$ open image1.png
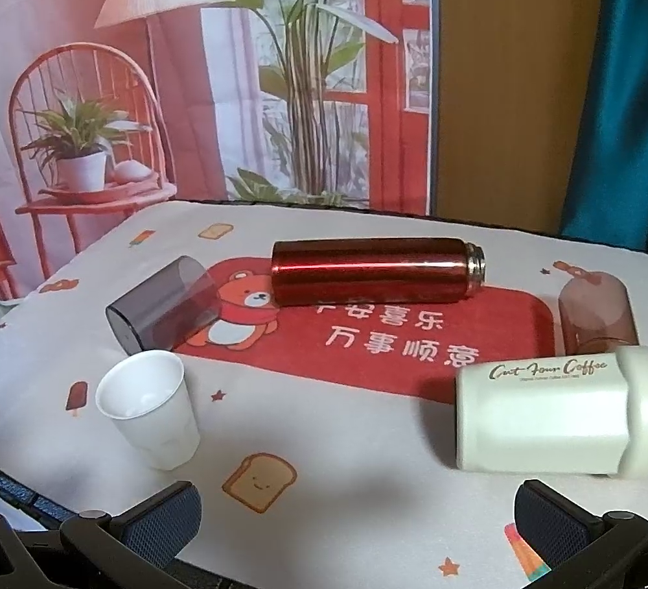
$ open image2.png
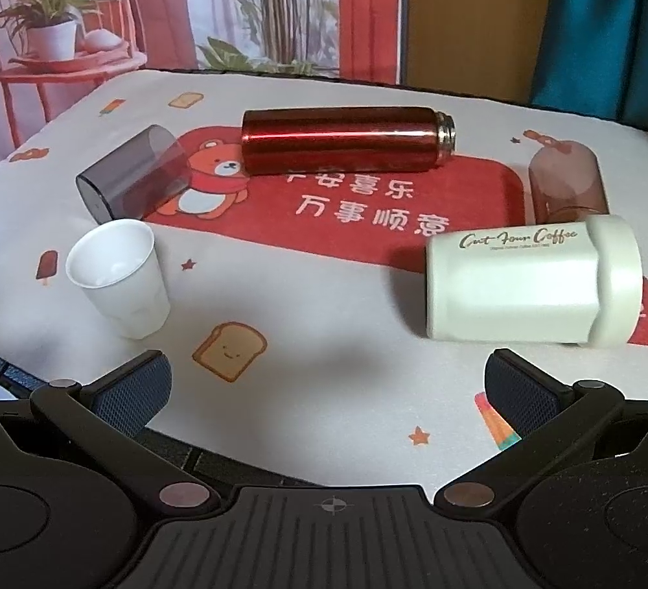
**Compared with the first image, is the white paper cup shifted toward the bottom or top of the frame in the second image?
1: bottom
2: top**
2

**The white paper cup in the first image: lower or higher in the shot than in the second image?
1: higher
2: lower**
2

